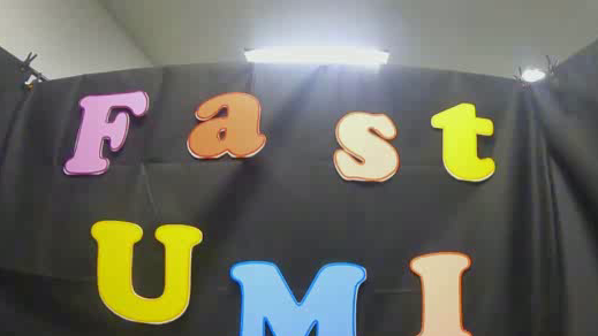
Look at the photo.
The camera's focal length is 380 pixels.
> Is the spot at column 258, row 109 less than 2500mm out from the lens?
yes
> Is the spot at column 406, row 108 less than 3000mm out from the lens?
yes
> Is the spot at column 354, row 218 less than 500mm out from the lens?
no
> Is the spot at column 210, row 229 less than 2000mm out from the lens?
yes
